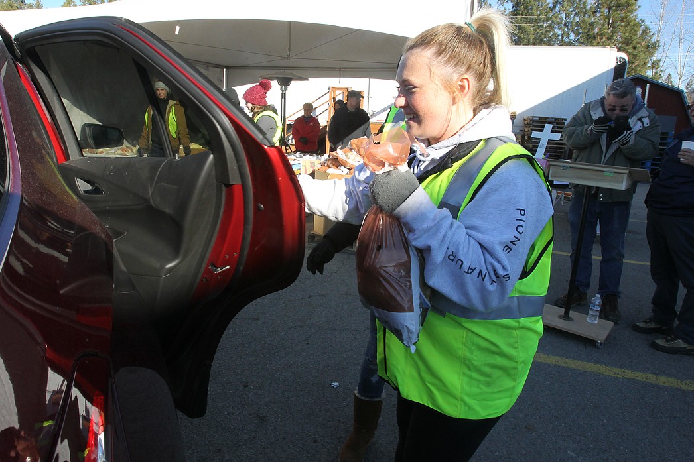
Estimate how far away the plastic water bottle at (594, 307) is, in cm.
341.8
